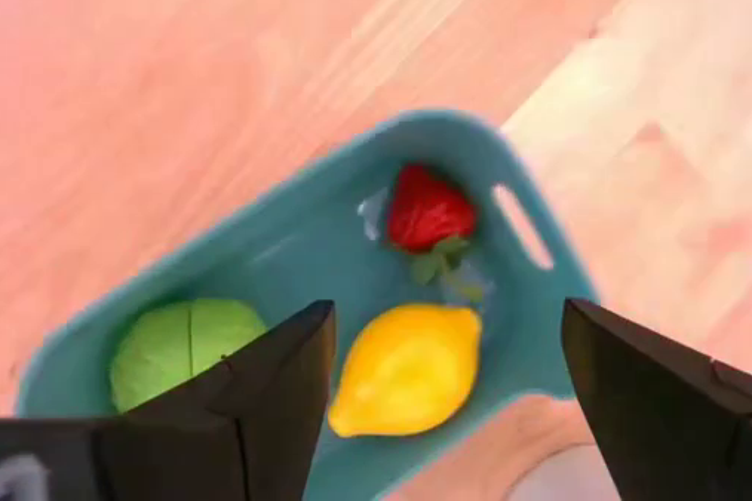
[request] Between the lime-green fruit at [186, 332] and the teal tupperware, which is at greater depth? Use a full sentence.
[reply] Depth comparison of the lime-green fruit at [186, 332] and the teal tupperware: the farther is the teal tupperware.
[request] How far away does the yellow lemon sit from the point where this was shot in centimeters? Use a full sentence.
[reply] The estimated depth of the yellow lemon from the camera is 15.6 centimeters.
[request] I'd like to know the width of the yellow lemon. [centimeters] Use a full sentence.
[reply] Measured across, the yellow lemon comes to 4.6 centimeters.
